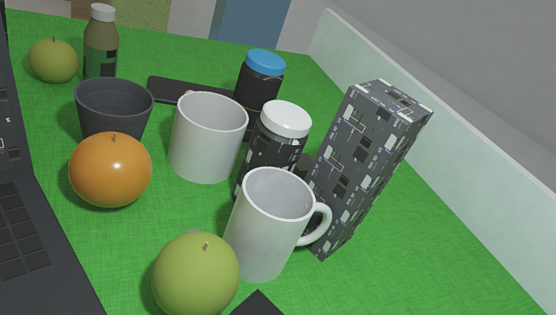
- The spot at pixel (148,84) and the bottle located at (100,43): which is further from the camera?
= spot at pixel (148,84)
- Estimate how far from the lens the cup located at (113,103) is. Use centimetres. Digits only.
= 48.6
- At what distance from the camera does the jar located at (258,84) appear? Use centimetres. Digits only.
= 52.8
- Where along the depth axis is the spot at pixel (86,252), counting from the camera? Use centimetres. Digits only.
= 36.3
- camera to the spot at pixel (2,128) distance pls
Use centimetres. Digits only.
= 37.4
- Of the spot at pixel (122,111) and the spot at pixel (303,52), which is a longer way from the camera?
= spot at pixel (303,52)
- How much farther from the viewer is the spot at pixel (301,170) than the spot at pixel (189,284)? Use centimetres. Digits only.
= 21.8
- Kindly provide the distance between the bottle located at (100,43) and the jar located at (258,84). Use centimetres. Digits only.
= 22.1
